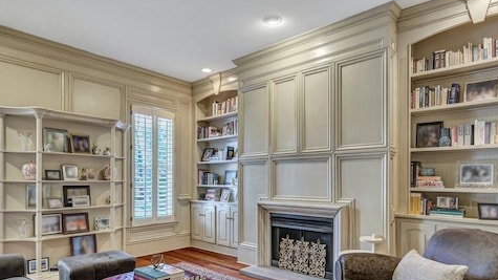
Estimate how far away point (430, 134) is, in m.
3.43
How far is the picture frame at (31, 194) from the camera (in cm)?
390.2
